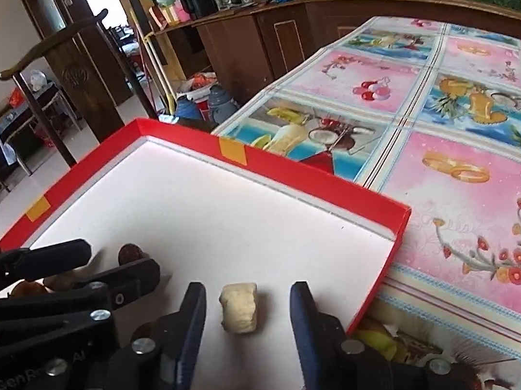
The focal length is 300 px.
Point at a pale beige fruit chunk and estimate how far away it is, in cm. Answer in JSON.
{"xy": [240, 307], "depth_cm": 12.1}
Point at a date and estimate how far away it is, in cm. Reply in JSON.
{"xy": [130, 252], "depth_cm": 16.4}
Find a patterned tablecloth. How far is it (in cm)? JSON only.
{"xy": [486, 169], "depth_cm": 15.7}
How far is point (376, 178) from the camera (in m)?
0.18
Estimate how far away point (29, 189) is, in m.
2.40
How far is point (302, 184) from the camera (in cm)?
17.2
